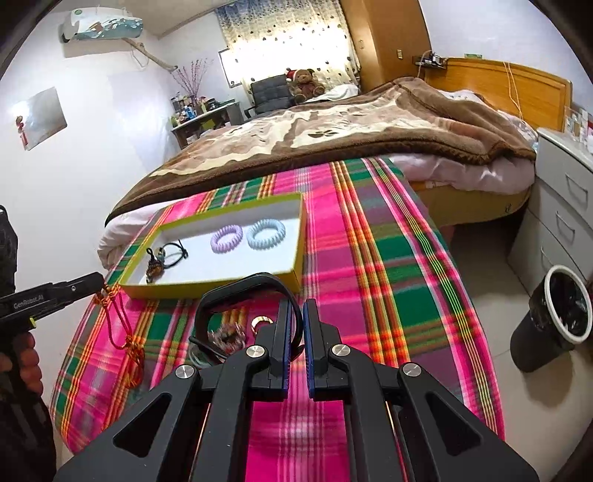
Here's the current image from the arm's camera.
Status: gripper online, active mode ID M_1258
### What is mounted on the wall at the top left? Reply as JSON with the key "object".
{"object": "air conditioner"}

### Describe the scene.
A bedroom has a table in the foreground covered with a bright plaid cloth, holding a shallow tray with hair ties in it. Behind it is a bed with a brown patterned blanket, with drawers to the right and a window with a patterned curtain at the back. Black gripper jaws reach in from the bottom, and another dark device is at the left edge.

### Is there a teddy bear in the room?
Yes, there is.

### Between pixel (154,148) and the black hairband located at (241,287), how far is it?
2.391 meters

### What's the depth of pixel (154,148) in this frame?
1.797 meters

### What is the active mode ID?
M_1258

